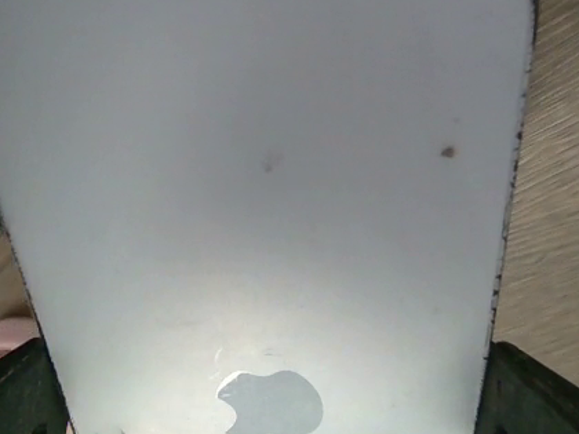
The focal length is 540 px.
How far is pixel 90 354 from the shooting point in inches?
3.35

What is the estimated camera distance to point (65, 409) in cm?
9.3

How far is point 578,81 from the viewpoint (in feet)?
0.329

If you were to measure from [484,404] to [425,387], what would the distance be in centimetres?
1.2

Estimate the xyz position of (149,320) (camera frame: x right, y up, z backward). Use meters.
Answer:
(-0.021, -0.016, -0.082)

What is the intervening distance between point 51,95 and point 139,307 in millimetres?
34

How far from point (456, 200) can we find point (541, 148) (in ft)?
0.149

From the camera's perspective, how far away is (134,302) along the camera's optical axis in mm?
81

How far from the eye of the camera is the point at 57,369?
88 mm

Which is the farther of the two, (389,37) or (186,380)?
(186,380)

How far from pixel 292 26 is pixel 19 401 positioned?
6.5 cm

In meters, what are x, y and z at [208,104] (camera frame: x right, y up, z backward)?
(-0.010, 0.015, -0.068)

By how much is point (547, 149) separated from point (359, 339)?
0.193 ft

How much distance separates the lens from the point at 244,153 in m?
0.072

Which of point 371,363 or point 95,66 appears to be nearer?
point 95,66

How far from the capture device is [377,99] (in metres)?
0.070

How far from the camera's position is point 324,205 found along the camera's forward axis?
0.075m

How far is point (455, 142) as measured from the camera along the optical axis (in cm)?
7.3

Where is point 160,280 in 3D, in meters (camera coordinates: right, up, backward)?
(-0.019, -0.009, -0.079)

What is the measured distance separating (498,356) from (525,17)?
0.052 metres

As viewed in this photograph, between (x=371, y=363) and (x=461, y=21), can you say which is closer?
(x=461, y=21)
